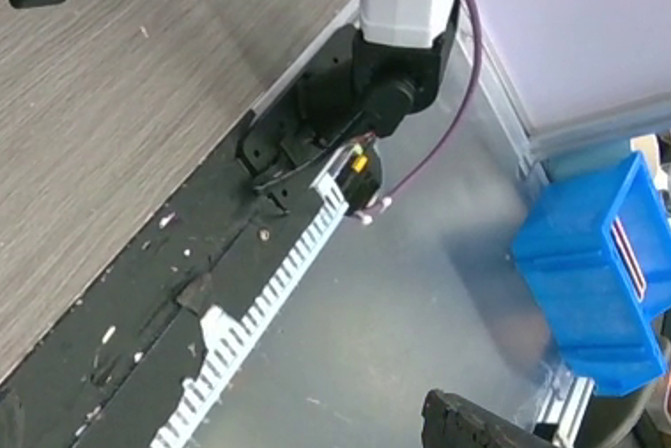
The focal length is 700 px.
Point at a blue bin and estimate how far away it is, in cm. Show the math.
Position in the image: (565, 254)
Opposite edges: (566, 181), (652, 377)
Apparent span = √((652 − 566)² + (377 − 181)²) = 214 px
Real span ≈ 24.5 cm
Distance = focal length × real span ÷ apparent span = 700 × 24.5 ÷ 214 = 80.1 cm
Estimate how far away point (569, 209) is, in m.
0.776
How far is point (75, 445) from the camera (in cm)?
44.0
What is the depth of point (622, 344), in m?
0.779
